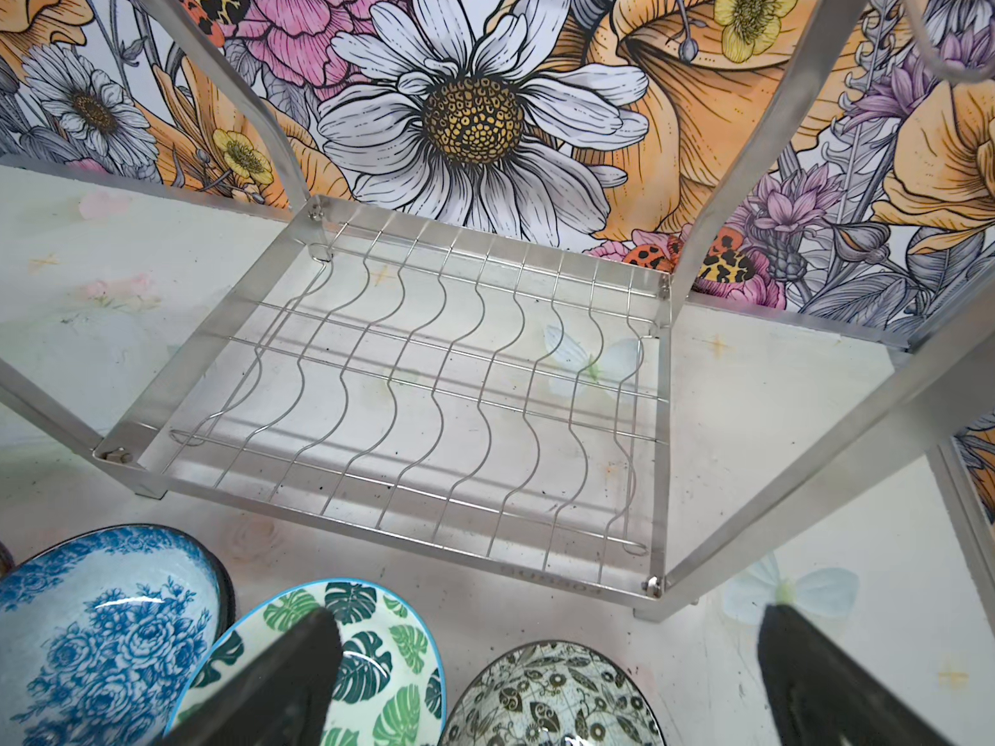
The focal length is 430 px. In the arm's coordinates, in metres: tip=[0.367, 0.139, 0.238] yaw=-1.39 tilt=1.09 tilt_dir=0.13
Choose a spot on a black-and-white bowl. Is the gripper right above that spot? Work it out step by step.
Black-and-white bowl: pixel (546, 697)
Where the gripper would land: (516, 681)
Gap right in the image ≈ 0.019 m
Gap up in the image ≈ -0.007 m
Image right, in the arm's axes = (cos(yaw), sin(yaw)) = (cos(-1.39), sin(-1.39)) = (0.180, -0.984)
Image up, in the arm's axes = (-sin(yaw), cos(yaw)) = (0.984, 0.180)
Move = gap right × image right + gap up × image up = 0.019 × (0.180, -0.984) + (-0.007) × (0.984, 0.180) = (-0.003, -0.020) m
Goal = tip + move = (0.367, 0.139) + (-0.003, -0.020) = (0.364, 0.119) m
Length of the move = √((-0.003)² + (-0.020)²) = 0.02022 m
Lined up (within 0.02 m)? 0.02022 ≥ 0.02, so no
